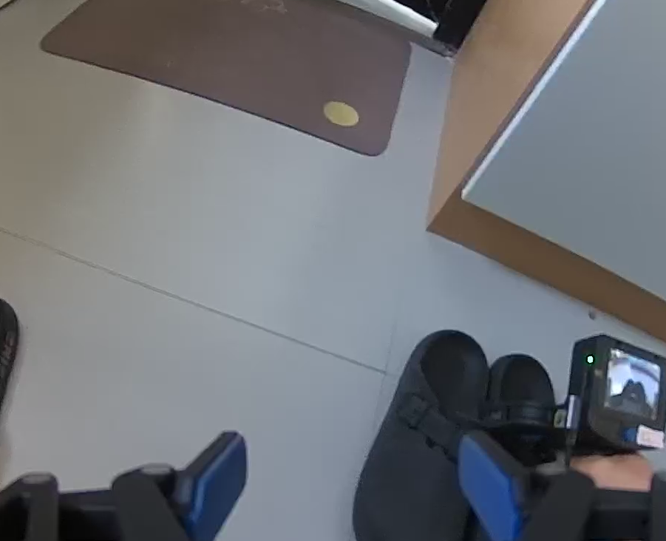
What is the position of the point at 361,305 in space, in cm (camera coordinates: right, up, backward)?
(3.3, -4.1, -63.6)

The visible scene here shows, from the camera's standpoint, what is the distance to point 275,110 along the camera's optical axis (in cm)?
78.1

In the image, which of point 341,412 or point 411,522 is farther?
point 341,412

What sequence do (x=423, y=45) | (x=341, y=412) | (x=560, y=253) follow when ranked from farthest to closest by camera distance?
1. (x=423, y=45)
2. (x=560, y=253)
3. (x=341, y=412)

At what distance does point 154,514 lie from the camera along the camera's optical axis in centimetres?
8.1

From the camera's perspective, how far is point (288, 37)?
35.42 inches

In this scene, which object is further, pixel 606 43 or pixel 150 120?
pixel 150 120

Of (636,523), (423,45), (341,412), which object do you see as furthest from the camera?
(423,45)

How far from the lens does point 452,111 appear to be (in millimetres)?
847

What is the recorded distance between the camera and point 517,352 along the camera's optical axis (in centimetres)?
66.9

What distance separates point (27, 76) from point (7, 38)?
130 mm

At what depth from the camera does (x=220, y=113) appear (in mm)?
749

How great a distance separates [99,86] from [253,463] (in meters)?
0.572

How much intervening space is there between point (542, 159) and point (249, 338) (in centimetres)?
37.9

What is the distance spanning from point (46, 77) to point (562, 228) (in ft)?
2.478

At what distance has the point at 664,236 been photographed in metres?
0.599

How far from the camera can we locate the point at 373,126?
0.827 m

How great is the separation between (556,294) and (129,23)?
2.655 feet

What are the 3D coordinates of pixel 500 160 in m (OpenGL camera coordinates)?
(0.189, 0.128, -0.596)

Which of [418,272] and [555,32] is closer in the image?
[555,32]

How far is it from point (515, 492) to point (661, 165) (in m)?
0.561

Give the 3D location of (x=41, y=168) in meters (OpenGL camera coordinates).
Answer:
(-0.368, 0.135, -0.615)

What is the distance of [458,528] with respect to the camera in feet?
1.494
